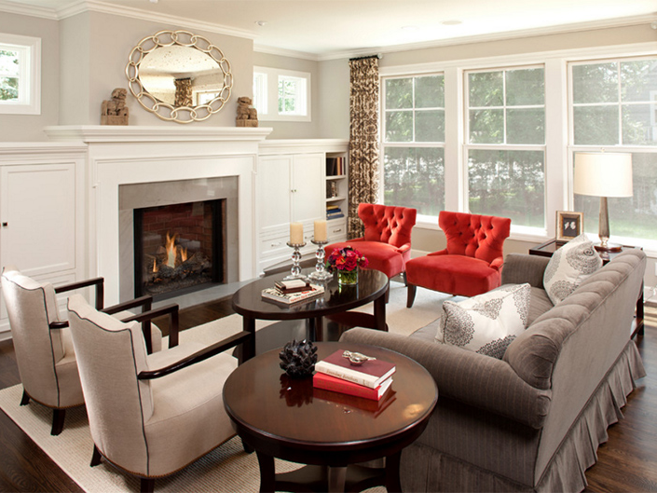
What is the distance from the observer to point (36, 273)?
4.17m

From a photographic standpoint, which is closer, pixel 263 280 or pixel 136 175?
pixel 263 280

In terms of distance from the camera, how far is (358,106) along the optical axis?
268 inches

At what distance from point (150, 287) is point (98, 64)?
2019mm

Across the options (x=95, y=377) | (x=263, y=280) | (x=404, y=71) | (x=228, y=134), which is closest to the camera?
(x=95, y=377)

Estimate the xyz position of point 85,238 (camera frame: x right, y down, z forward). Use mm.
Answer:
(-1989, -69, 4412)

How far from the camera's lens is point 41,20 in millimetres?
4491

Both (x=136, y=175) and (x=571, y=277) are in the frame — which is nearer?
(x=571, y=277)

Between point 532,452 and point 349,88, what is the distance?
577 cm

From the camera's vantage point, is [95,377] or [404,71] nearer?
[95,377]

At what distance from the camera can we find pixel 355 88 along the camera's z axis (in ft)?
22.3

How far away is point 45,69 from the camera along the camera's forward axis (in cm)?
455

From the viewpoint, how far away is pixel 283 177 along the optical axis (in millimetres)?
6189

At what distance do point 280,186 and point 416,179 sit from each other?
1718mm

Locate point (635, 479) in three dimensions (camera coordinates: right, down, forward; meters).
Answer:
(1.35, 1.03, 2.37)

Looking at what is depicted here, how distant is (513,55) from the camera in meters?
5.62

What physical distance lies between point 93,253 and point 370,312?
237 centimetres

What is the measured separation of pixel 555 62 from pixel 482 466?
4.58m

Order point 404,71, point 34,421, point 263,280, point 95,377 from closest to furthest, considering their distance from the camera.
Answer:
point 95,377 < point 34,421 < point 263,280 < point 404,71

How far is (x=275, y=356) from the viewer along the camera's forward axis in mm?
2266

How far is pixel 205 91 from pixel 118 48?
36.2 inches

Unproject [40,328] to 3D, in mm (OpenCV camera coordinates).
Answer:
(-1409, 401, 2640)

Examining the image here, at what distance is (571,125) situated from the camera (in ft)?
17.9
